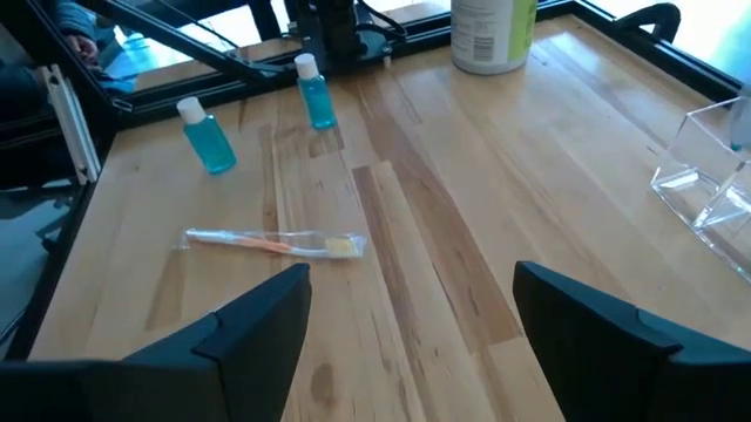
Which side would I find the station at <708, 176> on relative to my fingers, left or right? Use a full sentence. Horizontally, the station at <708, 176> is offset from the gripper to the right.
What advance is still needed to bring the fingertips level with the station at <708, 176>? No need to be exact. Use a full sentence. The gripper's remaining advance to be level with the station at <708, 176> is 23 centimetres.
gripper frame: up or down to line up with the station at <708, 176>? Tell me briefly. You'd move down.
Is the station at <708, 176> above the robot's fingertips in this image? Yes.
